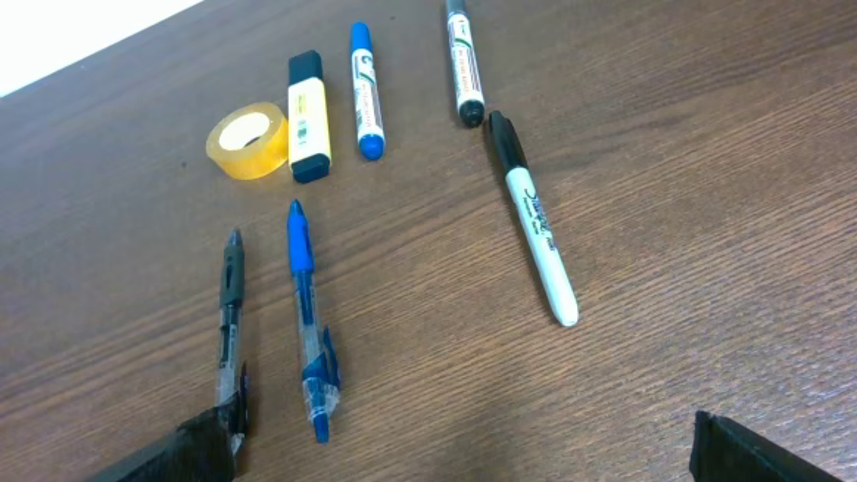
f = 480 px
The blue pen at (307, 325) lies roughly 15.7 centimetres from the fingertips.
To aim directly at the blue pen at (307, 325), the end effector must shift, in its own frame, down.
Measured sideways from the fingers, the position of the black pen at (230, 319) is 12.4 centimetres to the left.
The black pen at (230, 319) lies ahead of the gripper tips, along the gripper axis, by 14.1 centimetres.
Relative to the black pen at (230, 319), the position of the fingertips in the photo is lower.
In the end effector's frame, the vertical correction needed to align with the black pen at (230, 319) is 5.8 centimetres down.
